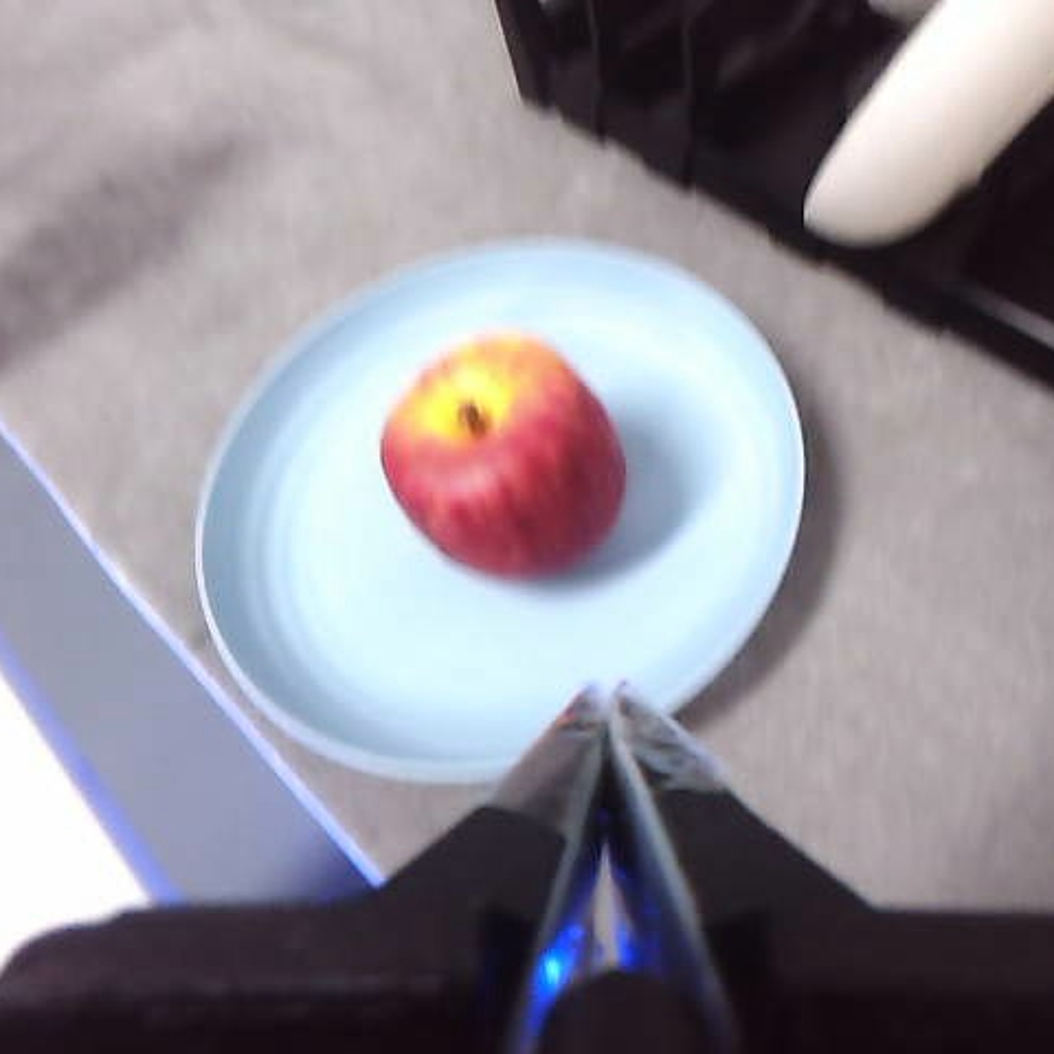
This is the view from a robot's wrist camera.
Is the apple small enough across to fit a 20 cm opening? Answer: yes
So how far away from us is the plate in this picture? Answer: 32.7 cm
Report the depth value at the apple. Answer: 27.2 cm
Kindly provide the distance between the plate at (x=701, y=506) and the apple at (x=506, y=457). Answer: 8.2 cm
